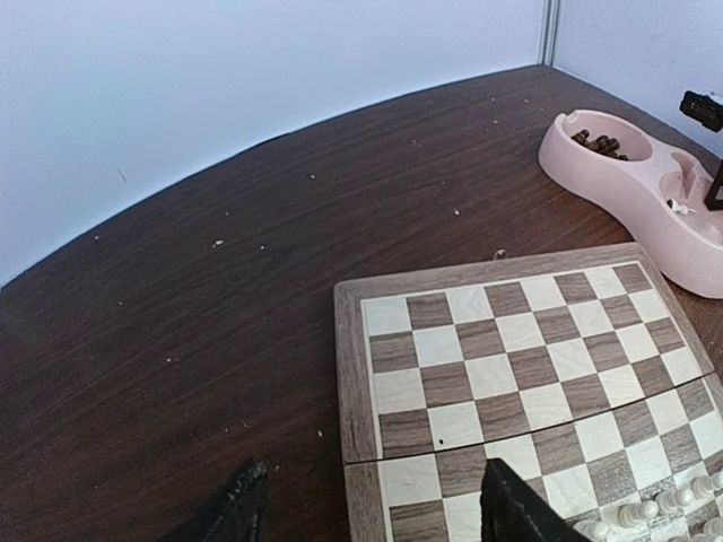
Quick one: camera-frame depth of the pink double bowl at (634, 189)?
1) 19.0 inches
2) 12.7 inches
2)

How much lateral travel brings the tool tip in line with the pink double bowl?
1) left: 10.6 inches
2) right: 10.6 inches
2)

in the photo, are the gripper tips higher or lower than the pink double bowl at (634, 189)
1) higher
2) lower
2)

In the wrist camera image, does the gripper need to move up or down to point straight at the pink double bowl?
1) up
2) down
1)

